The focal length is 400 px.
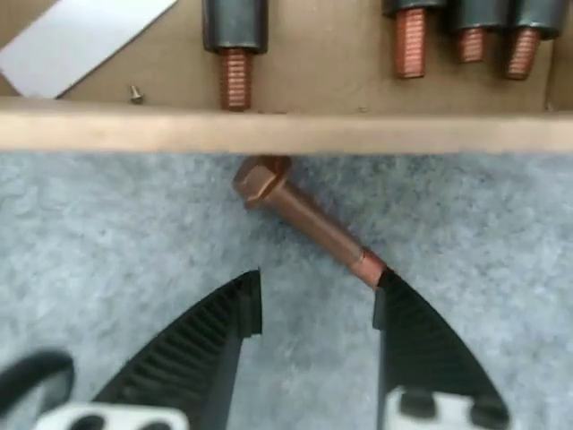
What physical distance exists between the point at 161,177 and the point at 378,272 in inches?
3.10

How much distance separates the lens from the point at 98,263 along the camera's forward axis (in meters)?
0.131

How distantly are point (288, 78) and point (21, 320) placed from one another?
11.5 cm

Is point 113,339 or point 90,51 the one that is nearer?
point 90,51

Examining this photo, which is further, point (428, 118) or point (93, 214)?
point (93, 214)

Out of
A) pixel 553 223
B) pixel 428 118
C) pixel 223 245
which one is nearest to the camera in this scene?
pixel 428 118

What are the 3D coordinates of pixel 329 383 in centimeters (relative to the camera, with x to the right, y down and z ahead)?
(1.7, 6.5, 15.7)

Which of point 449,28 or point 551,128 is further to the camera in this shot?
point 449,28

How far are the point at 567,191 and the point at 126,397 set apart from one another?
163mm

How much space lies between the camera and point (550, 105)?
0.455 ft

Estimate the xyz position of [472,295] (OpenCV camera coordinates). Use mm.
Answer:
(73, 31, 158)

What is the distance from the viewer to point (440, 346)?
9.6 cm

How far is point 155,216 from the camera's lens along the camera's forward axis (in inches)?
5.12

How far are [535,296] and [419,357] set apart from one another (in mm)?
100

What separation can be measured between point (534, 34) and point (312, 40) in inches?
2.61

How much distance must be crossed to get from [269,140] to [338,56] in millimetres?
76

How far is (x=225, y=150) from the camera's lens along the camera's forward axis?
6.3 cm

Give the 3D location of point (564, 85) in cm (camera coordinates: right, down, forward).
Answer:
(9.2, -4.3, 13.3)

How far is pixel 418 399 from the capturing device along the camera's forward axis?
0.078 m

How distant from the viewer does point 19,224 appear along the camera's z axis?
0.124 m

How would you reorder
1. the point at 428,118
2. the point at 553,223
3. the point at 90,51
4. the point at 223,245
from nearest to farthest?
the point at 428,118 → the point at 90,51 → the point at 223,245 → the point at 553,223

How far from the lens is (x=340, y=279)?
147mm

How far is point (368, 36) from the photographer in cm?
12.6
